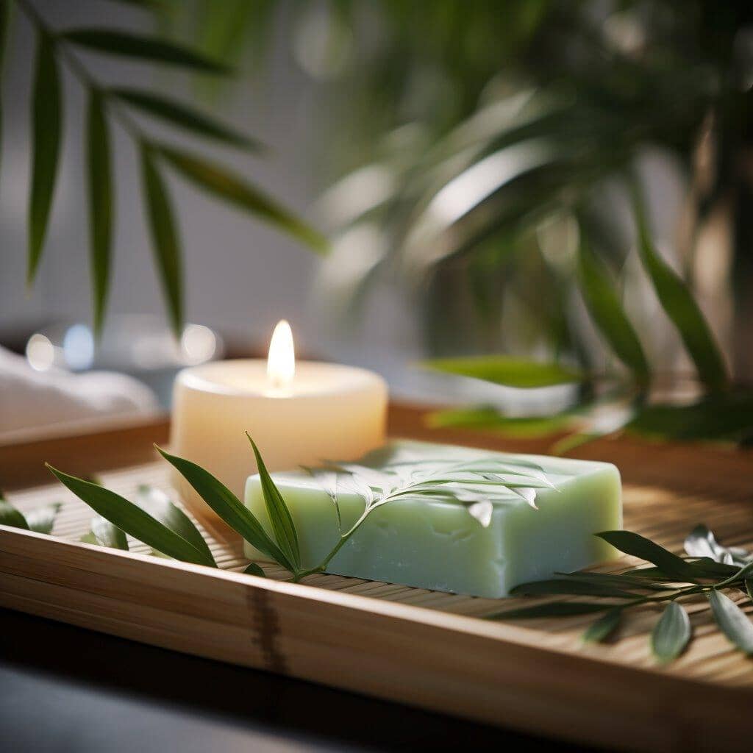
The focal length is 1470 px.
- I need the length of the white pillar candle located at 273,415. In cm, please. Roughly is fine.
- 6 cm
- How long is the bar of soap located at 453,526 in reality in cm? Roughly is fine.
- 9 cm
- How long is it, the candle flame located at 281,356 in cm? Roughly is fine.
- 2 cm
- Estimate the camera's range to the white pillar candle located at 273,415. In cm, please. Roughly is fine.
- 43 cm
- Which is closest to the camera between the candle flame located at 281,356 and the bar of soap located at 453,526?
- the bar of soap
